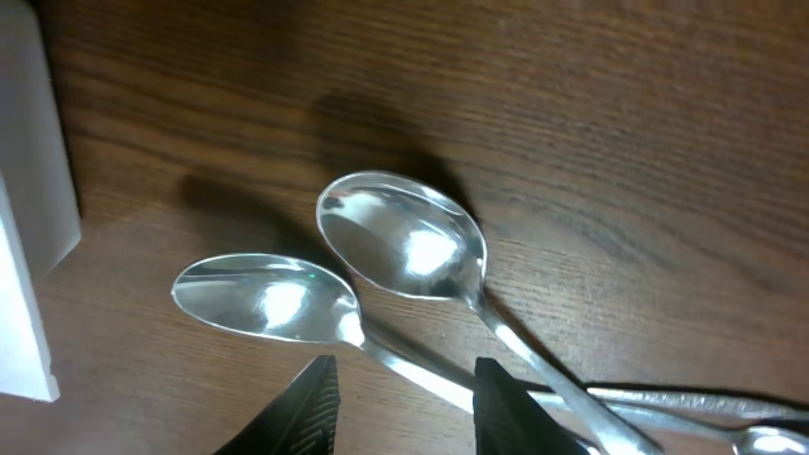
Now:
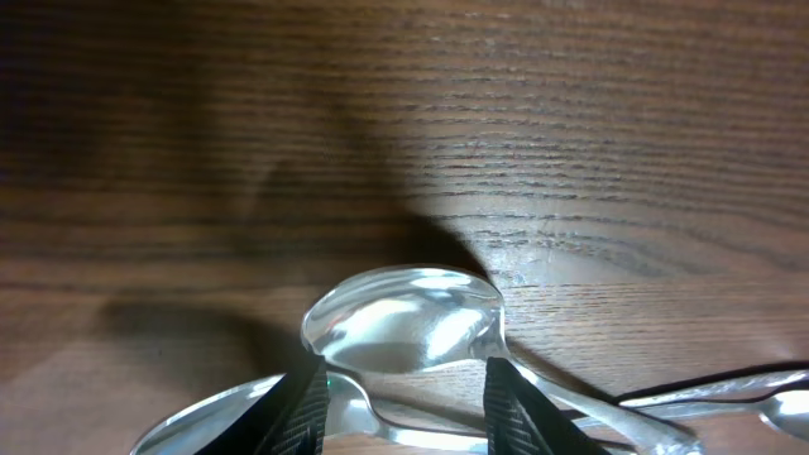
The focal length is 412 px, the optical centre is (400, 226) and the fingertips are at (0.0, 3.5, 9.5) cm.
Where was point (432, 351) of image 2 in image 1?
[413, 269]
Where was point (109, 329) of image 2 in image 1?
[182, 197]
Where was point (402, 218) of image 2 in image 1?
[416, 153]
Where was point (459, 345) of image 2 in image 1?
[441, 279]
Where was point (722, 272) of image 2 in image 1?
[692, 274]
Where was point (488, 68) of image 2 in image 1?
[498, 43]
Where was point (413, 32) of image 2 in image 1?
[445, 5]
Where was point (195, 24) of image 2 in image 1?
out of view
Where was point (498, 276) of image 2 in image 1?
[488, 226]
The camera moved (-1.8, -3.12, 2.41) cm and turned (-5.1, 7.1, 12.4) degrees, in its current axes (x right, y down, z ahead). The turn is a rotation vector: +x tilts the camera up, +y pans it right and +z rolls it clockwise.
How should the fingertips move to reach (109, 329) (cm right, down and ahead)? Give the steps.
Match in image 1: (182, 197)
Lens distortion: small
With the camera's turn undone = (182, 197) rotated by (5.1, -7.1, -12.4) degrees = (105, 214)
Shift in y = 214 - 329 = -115 px
Pixels from centre = 214 - 226 = -12 px
Depth = (focal length * move down - pixels from centre * move ahead) / shift = (412 * (-3.12) - (-12) * 2.41) / (-115) = (-1285.44 - (-28.92)) / (-115) = -1256.52 / (-115) = 10.9 cm
Right of the camera = (x - centre x) * depth / focal length = (109 - 400) * 10.9 / 412 = -7.7 cm
Down from the camera = (y - centre y) * depth / focal length = (329 - 226) * 10.9 / 412 = 2.7 cm
Offset = (right, down, depth) - fingertips = (-7.7, 2.7, 10.9) - (0.0, 3.5, 9.5) = (-7.7, -0.8, 1.4) cm
Would closing now pinch that exact spot? no
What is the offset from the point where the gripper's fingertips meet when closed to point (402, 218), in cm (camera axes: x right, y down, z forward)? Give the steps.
Match in image 1: (416, 153)
Lens distortion: small
With the camera's turn undone = (416, 153) rotated by (5.1, -7.1, -12.4) degrees = (344, 118)
Shift in y = 118 - 218 = -100 px
Pixels from centre = 118 - 226 = -108 px
Depth = (focal length * move down - pixels from centre * move ahead) / shift = (412 * (-3.12) - (-108) * 2.41) / (-100) = (-1285.44 - (-260.28)) / (-100) = -1025.16 / (-100) = 10.3 cm
Right of the camera = (x - centre x) * depth / focal length = (402 - 400) * 10.3 / 412 = 0.1 cm
Down from the camera = (y - centre y) * depth / focal length = (218 - 226) * 10.3 / 412 = -0.2 cm
Offset = (right, down, depth) - fingertips = (0.1, -0.2, 10.3) - (0.0, 3.5, 9.5) = (0.1, -3.7, 0.8) cm
Would closing now pinch that exact spot? no
